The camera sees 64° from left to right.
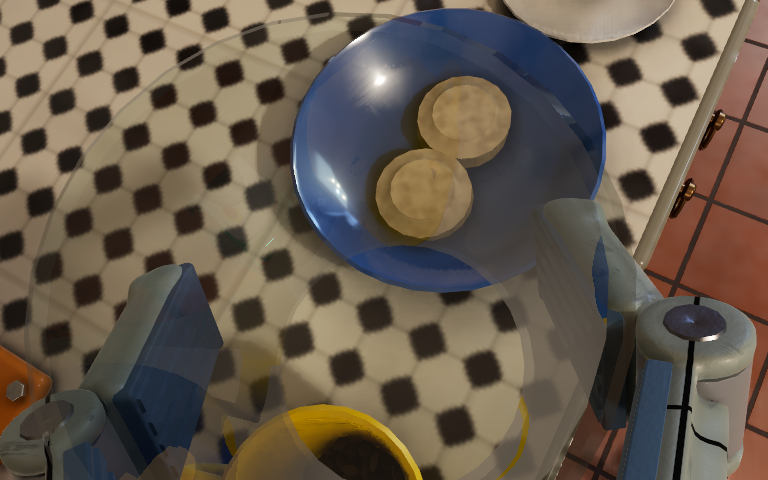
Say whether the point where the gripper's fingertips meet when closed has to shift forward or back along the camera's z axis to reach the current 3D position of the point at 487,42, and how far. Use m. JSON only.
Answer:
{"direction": "forward", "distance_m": 0.231}

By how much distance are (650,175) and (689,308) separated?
28.9 cm

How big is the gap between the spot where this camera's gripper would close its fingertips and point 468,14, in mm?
272

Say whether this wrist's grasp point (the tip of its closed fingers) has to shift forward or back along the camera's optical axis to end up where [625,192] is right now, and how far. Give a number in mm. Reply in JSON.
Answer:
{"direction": "forward", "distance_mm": 221}

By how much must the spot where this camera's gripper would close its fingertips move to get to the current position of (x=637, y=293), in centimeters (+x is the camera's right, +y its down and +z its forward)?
(4.1, -0.4, -3.4)

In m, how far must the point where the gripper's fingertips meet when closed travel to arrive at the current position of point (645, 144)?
0.284

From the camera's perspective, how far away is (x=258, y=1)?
0.426 meters

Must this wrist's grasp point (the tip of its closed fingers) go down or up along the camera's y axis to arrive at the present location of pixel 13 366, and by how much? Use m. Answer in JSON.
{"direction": "down", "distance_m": 0.061}

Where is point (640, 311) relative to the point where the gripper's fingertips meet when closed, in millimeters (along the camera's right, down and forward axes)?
(40, -1, -36)

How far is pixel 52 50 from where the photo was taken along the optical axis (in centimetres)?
43.8

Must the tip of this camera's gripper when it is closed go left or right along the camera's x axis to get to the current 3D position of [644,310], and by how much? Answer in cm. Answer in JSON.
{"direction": "right", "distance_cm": 4.0}

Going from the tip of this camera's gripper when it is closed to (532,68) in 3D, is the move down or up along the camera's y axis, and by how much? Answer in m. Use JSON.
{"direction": "up", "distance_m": 0.110}

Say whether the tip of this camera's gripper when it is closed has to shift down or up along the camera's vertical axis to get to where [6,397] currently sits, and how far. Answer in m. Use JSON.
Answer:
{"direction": "down", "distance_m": 0.077}

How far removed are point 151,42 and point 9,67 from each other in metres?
0.108

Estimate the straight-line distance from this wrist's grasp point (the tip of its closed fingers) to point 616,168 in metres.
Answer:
0.270

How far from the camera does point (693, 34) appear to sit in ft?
1.224

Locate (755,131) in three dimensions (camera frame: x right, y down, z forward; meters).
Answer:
(0.794, -0.232, 1.304)

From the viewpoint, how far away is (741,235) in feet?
4.069

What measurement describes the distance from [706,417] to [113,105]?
42.2cm

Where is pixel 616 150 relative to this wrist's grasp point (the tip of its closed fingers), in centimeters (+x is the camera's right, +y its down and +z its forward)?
(13.8, -6.4, 23.0)
